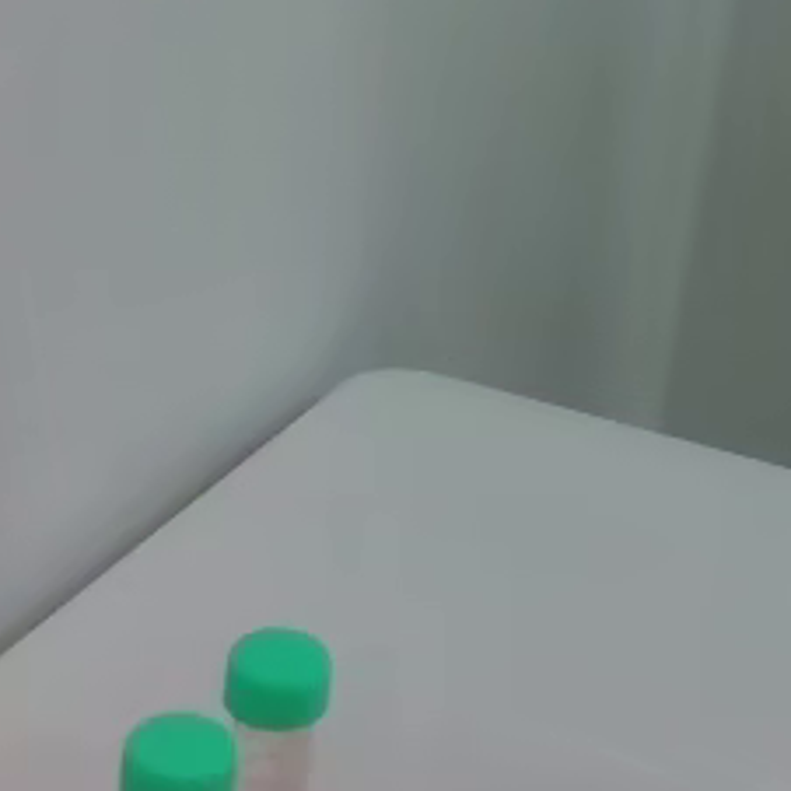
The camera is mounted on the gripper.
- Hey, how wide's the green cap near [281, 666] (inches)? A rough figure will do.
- About 1 inch.
